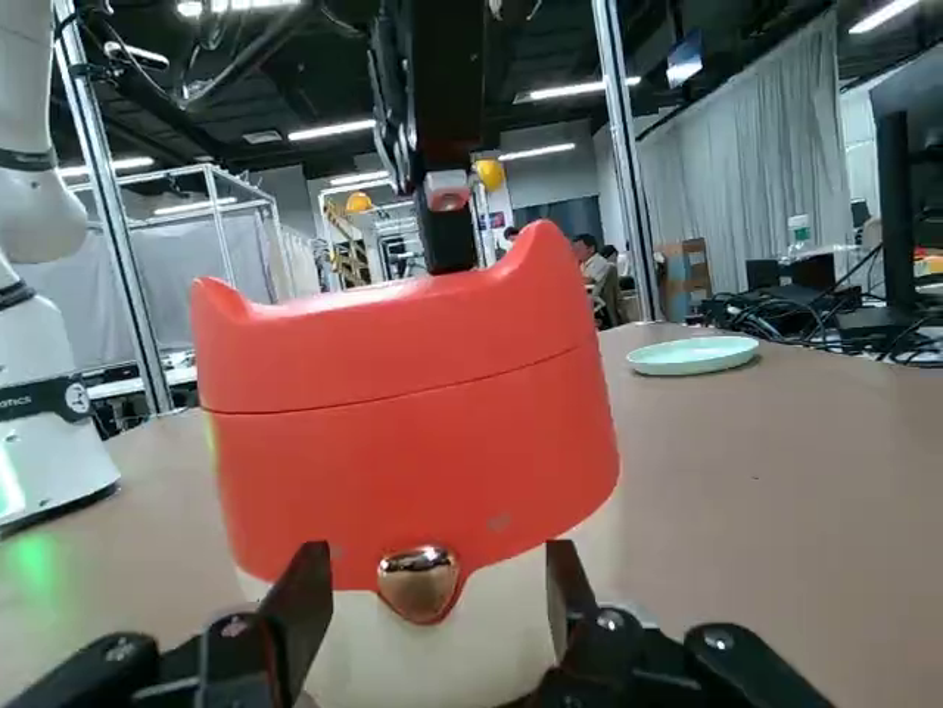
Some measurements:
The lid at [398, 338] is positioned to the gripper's left.
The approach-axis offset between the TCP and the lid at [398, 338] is 3.0 cm.
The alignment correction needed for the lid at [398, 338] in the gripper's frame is 1.5 cm left and 5.7 cm up.
